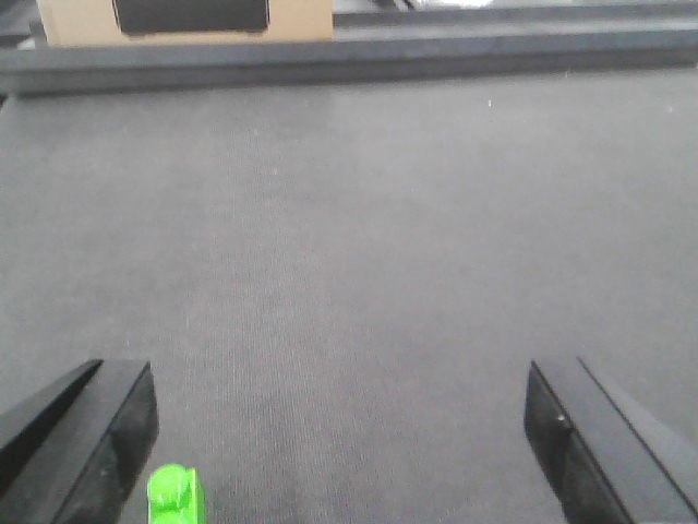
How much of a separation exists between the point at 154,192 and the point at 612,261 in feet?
1.813

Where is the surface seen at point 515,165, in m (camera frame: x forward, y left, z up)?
(0.762, -0.255, 0.105)

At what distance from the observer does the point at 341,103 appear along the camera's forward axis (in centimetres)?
90.5

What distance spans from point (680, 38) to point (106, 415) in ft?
4.089

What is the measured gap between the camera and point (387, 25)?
3.844 feet

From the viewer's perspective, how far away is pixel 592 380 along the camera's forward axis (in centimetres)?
9.9

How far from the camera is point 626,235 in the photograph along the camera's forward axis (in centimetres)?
64.1

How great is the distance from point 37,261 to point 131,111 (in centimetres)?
35.9

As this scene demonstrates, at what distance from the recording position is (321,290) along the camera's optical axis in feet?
1.826

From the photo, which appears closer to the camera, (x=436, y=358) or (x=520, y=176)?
(x=436, y=358)

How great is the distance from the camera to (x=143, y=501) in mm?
379

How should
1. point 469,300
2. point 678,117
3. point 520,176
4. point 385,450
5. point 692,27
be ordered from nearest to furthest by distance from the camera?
point 385,450 → point 469,300 → point 520,176 → point 678,117 → point 692,27

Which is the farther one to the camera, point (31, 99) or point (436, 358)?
point (31, 99)

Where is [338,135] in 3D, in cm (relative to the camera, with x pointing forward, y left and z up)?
(81.6, -0.6, 15.7)

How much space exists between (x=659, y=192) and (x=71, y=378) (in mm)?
779

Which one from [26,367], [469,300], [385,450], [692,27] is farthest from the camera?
[692,27]

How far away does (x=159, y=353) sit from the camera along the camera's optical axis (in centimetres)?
48.8

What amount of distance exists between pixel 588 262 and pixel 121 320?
0.495 m

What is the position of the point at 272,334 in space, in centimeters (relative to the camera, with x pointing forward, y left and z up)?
(50.9, 5.9, -9.0)

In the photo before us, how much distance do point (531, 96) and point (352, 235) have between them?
50.9cm

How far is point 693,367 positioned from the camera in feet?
1.594

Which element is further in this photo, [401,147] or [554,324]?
[401,147]

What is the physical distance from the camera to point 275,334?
1.669 feet
